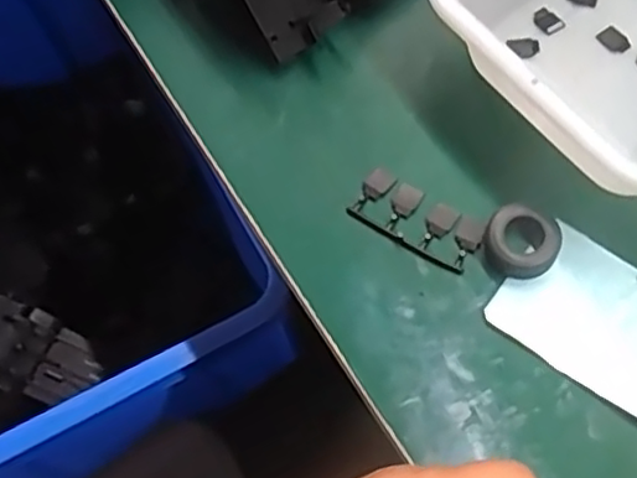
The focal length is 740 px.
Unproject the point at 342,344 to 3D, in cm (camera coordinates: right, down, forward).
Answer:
(1.4, 5.2, 36.3)

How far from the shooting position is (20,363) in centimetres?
74.5

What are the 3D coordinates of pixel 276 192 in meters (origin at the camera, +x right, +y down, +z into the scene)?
(-0.020, -0.025, 0.406)

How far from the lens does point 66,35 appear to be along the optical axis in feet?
2.71

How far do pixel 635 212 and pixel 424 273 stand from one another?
0.438 feet

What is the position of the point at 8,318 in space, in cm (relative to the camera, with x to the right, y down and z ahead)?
(-29.0, 7.7, 75.1)

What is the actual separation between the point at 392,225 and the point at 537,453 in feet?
0.44

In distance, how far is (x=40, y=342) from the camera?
746 millimetres

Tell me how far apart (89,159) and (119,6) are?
14.59 inches

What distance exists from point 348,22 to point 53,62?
50.3 cm

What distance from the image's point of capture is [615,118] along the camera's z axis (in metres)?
0.40

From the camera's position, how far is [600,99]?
0.40 metres

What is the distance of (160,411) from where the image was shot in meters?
0.58

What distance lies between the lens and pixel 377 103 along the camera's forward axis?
1.377ft

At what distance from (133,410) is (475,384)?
291mm

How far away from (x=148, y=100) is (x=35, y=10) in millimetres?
139

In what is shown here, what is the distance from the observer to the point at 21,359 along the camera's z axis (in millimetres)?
745

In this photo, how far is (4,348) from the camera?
0.74 m
